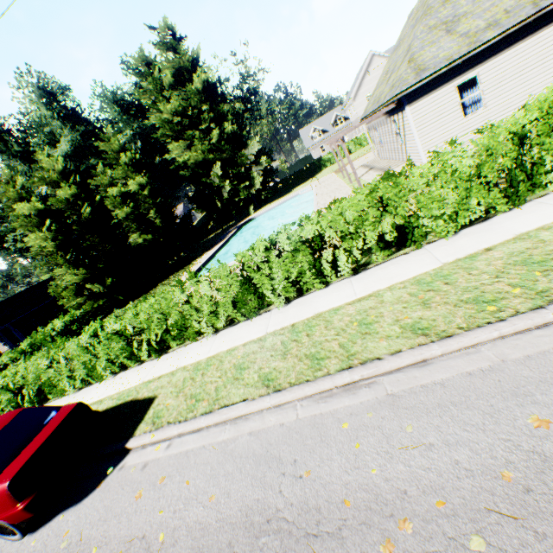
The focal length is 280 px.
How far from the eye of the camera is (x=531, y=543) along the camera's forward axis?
2002 millimetres

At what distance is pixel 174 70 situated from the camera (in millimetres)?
34969

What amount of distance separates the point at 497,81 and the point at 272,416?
16.6 meters

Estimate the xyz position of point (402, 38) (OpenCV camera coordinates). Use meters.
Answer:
(8.19, -15.51, 18.02)

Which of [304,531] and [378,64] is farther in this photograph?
[378,64]

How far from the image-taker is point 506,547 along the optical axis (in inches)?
80.5

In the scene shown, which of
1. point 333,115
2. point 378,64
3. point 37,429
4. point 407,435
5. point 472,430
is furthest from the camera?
point 333,115

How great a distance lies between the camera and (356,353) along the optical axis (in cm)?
443

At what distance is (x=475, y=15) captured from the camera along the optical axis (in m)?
12.3

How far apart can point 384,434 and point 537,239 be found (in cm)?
419

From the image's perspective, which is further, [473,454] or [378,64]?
[378,64]

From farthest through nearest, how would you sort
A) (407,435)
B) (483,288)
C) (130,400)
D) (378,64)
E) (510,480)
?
(378,64) → (130,400) → (483,288) → (407,435) → (510,480)

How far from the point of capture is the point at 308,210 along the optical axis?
29.8 meters

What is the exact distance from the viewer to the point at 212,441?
453 cm

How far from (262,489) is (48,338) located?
22982 millimetres

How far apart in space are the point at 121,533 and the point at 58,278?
23.2 metres

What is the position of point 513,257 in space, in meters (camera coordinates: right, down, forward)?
(3.88, -0.30, 4.52)

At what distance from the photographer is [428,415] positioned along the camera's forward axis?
316 cm

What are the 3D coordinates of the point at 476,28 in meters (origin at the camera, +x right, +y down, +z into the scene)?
(8.71, -10.78, 12.04)

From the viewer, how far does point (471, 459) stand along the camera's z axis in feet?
8.55

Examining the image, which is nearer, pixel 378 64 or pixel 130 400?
pixel 130 400

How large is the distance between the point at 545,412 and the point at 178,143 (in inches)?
1682

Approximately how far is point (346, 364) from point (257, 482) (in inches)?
78.6
